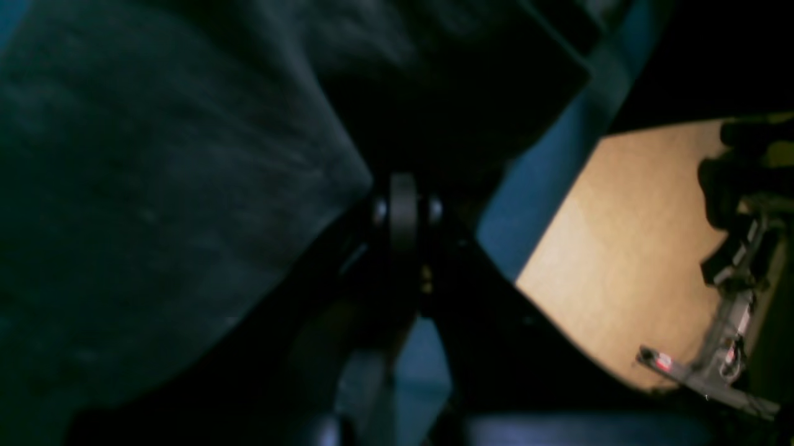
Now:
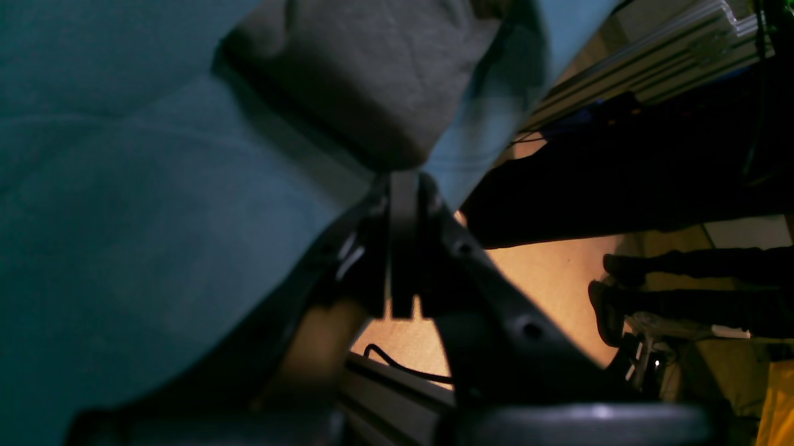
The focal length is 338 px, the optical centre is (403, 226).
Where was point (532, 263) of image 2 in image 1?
[623, 151]
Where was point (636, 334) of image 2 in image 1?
[751, 213]
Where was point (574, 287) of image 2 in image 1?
[679, 170]
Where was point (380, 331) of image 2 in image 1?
hidden
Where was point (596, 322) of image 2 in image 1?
[704, 207]
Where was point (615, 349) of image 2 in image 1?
[723, 234]
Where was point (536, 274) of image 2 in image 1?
[628, 162]
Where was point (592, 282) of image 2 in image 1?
[703, 161]
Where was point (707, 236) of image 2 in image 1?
out of view
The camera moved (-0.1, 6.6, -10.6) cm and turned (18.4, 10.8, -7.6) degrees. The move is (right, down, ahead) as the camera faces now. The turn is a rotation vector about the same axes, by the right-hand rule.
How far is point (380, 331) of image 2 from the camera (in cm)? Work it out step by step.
Same point in image 1: hidden, so can't triangulate
Depth ≈ 101.1 cm
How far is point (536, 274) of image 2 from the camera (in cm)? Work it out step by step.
Same point in image 1: (628, 162)
Lens distortion: small
Corrected for the turn = (628, 162) rotated by (-18.4, -10.8, 7.6) degrees = (545, 296)
Disparity in y = 296 − 274 = 22 px
Pixels from centre = 296 − 226 = 70 px
Depth = (focal length × move down − pixels from centre × move ahead) ÷ disparity = (338 × 6.6 − 70 × (-10.6)) ÷ 22 = (2230.8 − (-742)) ÷ 22 = 2972.8 ÷ 22 = 135.1 cm
